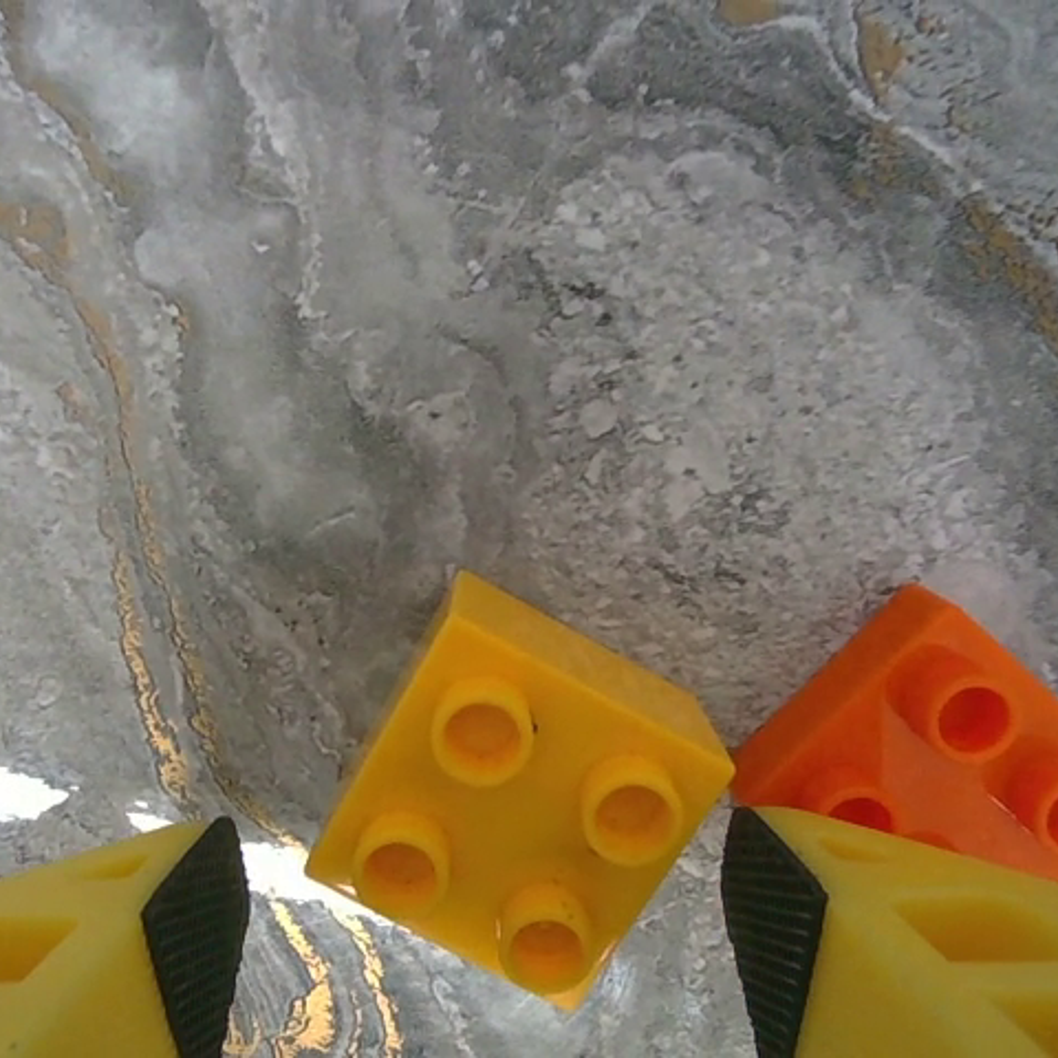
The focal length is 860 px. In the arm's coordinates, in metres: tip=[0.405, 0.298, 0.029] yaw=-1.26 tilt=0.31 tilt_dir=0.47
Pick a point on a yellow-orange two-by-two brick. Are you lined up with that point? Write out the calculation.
Yellow-orange two-by-two brick: at (519, 810)
Spot straight below the gripper: (482, 855)
Gap right in the picture ≈ 0.004 m
Gap up in the picture ≈ 0.009 m
Picture right, in the arm's axes = (cos(yaw), sin(yaw)) = (cos(-1.26), sin(-1.26)) = (0.306, -0.952)
Picture up, in the arm's axes = (-sin(yaw), cos(yaw)) = (0.952, 0.306)
Move = gap right × picture right + gap up × picture up = 0.004 × (0.306, -0.952) + 0.009 × (0.952, 0.306) = (0.010, -0.001) m
Target = tip + move = (0.405, 0.298) + (0.010, -0.001) = (0.415, 0.297) m
Distance to move = √(0.010² + (-0.001)²) = 0.010 m
Lined up (within 0.02 m)? 0.010 < 0.02, so yes
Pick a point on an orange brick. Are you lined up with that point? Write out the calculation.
Orange brick: at (966, 730)
Spot straight below the gripper: (482, 855)
Gap right in the picture ≈ 0.050 m
Gap up in the picture ≈ 0.014 m
Picture right, in the arm's axes = (cos(yaw), sin(yaw)) = (cos(-1.26), sin(-1.26)) = (0.306, -0.952)
Picture up, in the arm's axes = (-sin(yaw), cos(yaw)) = (0.952, 0.306)
Move = gap right × picture right + gap up × picture up = 0.050 × (0.306, -0.952) + 0.014 × (0.952, 0.306) = (0.029, -0.043) m
Target = tip + move = (0.405, 0.298) + (0.029, -0.043) = (0.434, 0.255) m
Distance to move = √(0.029² + (-0.043)²) = 0.052 m
Lined up (within 0.02 m)? 0.052 ≥ 0.02, so no
